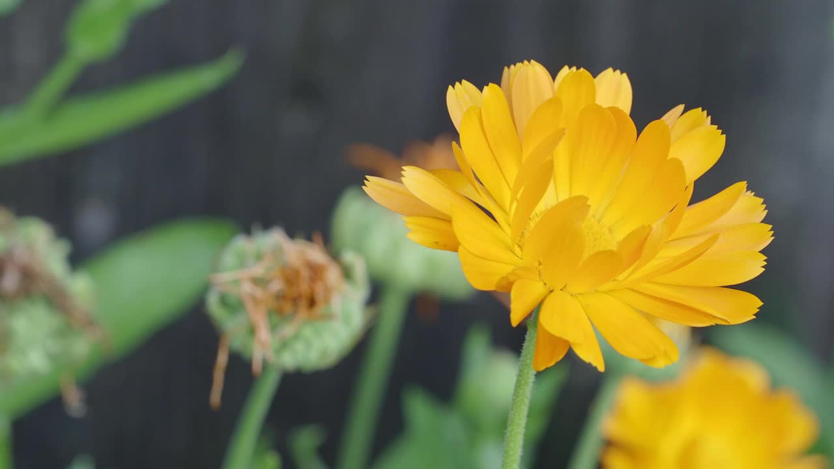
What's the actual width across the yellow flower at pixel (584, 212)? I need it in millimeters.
around 50 mm
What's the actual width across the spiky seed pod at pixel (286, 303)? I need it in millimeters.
around 24 mm
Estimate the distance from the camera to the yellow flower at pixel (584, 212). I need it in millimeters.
around 157 mm
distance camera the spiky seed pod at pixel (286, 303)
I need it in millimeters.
around 196 mm
